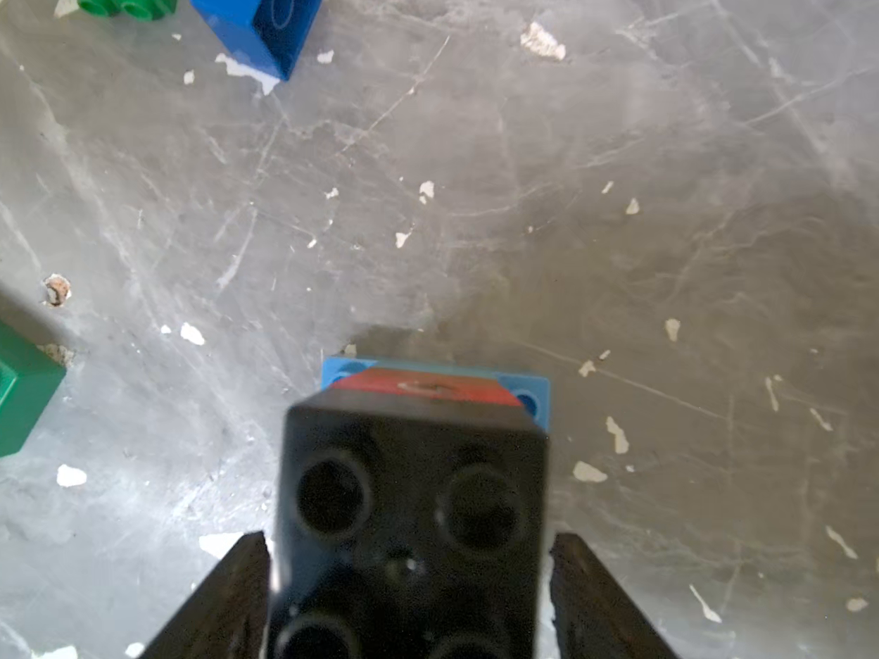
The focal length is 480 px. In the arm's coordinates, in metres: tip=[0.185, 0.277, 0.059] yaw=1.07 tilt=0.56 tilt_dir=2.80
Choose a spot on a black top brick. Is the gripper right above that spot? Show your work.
Black top brick: pixel (408, 557)
Going straight down, the gripper lands at: (403, 561)
Error right in the picture ≈ 0.002 m
Error up in the picture ≈ 0.010 m
Picture right, in the arm's axes = (cos(yaw), sin(yaw)) = (cos(1.07), sin(1.07)) = (0.480, 0.877)
Picture up, in the arm's axes = (-sin(yaw), cos(yaw)) = (-0.877, 0.480)
Move = error right × picture right + error up × picture up = 0.002 × (0.480, 0.877) + 0.010 × (-0.877, 0.480) = (-0.008, 0.007) m
Target = tip + move = (0.185, 0.277) + (-0.008, 0.007) = (0.177, 0.284) m
Distance to move = √((-0.008)² + 0.007²) = 0.011 m
Lined up (within 0.02 m)? 0.011 < 0.02, so yes
